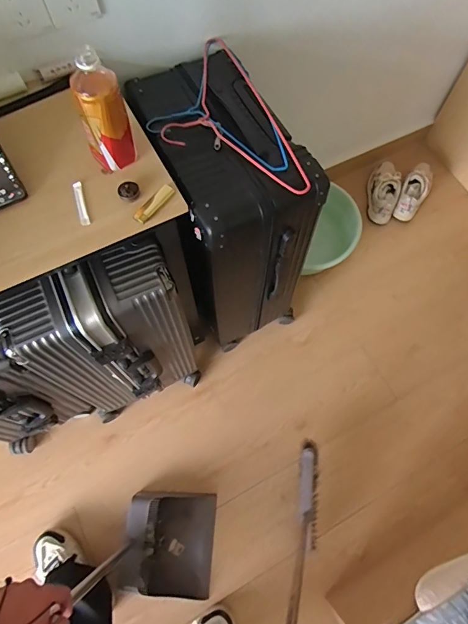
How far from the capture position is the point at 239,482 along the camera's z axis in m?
1.135

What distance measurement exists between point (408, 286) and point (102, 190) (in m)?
1.058

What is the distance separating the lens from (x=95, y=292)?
0.701 m

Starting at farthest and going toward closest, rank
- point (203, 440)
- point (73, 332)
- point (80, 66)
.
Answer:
point (203, 440) > point (73, 332) > point (80, 66)

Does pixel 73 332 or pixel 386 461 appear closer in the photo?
pixel 73 332

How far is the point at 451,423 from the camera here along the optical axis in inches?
46.53

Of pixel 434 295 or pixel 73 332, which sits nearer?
pixel 73 332

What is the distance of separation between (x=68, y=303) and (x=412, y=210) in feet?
4.020

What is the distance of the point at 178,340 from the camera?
0.939m

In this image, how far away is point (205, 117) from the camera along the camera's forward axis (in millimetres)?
780

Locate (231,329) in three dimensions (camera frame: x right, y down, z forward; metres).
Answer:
(-0.008, 0.050, 1.164)

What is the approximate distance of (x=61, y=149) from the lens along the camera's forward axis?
2.266ft

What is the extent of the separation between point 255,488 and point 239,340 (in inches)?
17.11

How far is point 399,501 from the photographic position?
3.668 feet

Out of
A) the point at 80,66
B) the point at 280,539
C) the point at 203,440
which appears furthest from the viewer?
the point at 203,440

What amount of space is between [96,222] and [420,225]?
1.219 meters

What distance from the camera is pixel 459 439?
3.813 feet

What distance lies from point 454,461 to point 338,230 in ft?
2.541

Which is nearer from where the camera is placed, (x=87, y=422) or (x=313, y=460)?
(x=313, y=460)

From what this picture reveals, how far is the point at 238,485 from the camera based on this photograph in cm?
113.4

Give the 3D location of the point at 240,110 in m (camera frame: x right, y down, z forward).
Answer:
(0.013, -0.396, 0.791)

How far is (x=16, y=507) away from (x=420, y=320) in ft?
4.300

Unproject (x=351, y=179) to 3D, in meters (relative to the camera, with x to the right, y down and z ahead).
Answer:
(0.445, -0.500, 1.507)
